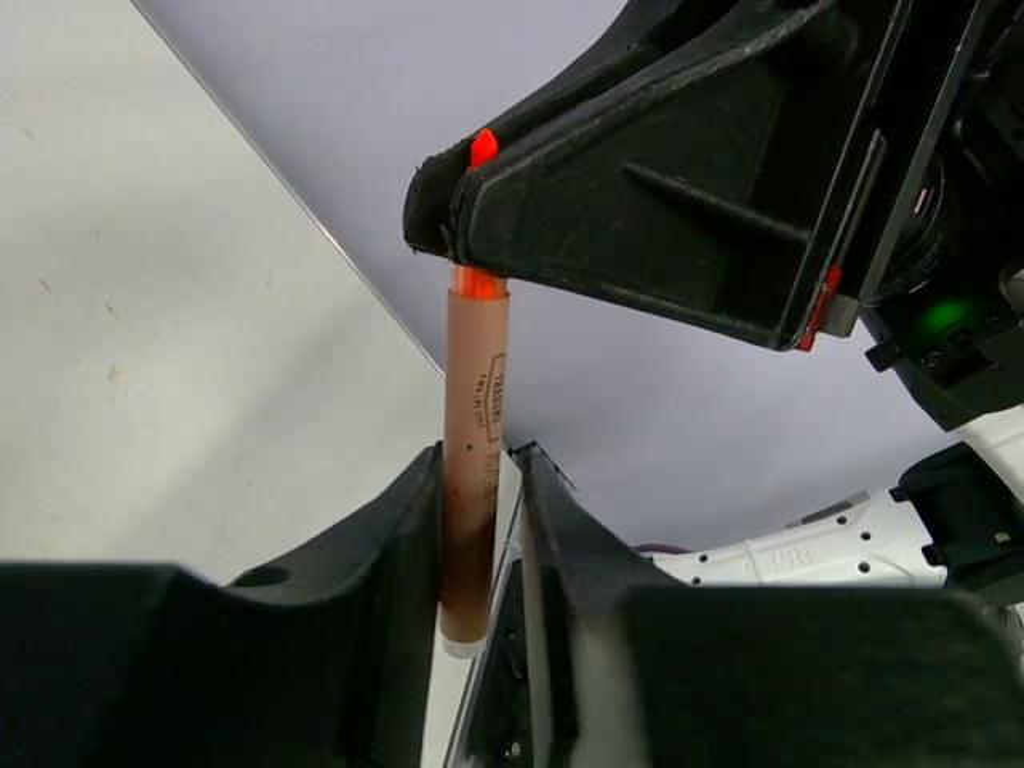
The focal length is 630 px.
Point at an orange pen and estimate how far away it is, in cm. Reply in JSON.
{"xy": [477, 296], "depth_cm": 10.4}
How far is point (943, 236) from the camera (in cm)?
20.2
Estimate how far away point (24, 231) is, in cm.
37.3
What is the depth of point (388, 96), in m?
0.619
